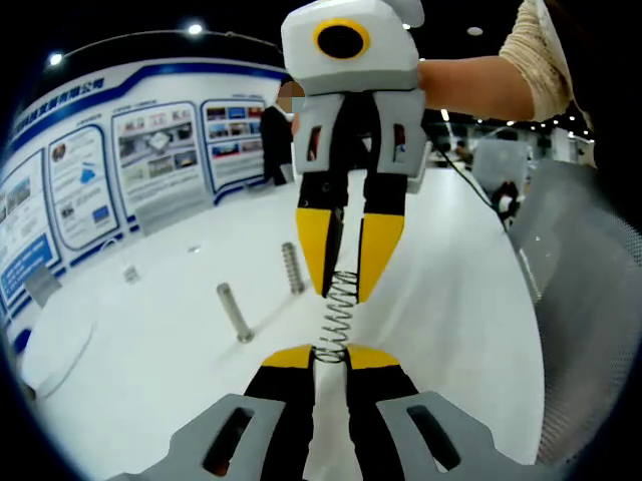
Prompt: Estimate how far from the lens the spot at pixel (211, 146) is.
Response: About 189.0 cm.

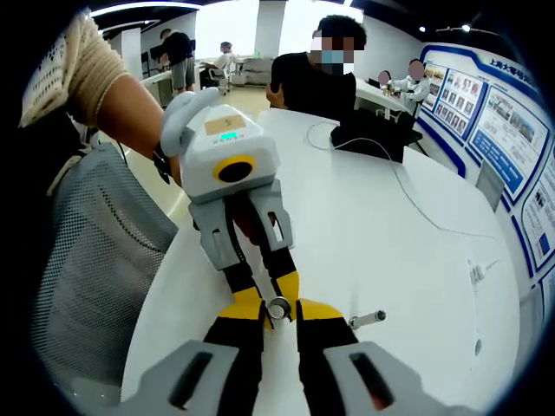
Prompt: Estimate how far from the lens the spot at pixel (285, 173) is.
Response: About 33.7 cm.

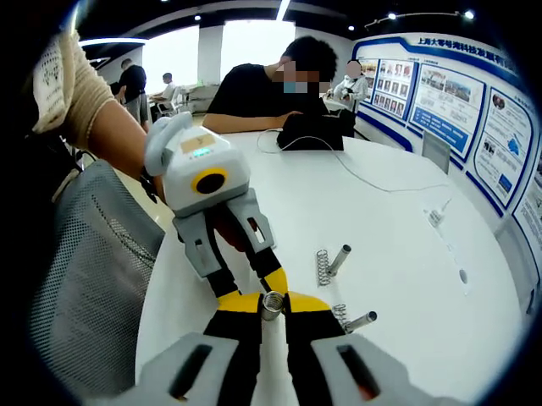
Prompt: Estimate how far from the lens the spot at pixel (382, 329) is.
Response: About 16.2 cm.

